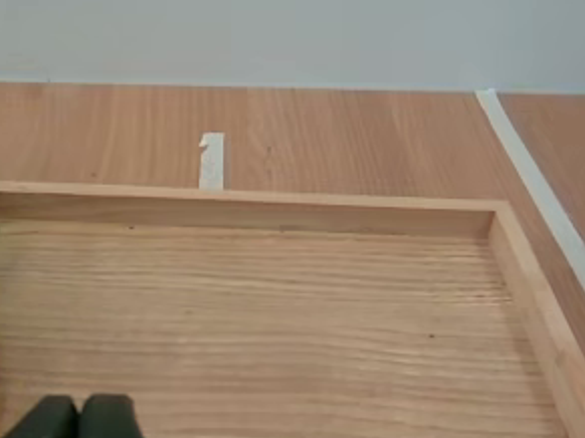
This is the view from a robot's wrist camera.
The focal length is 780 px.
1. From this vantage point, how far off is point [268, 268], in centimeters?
Approximately 32.8 centimeters.
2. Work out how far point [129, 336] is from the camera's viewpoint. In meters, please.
It's 0.288 meters away.
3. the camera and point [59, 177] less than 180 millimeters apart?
no
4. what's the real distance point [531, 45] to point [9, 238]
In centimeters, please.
It's about 32.3 centimeters.
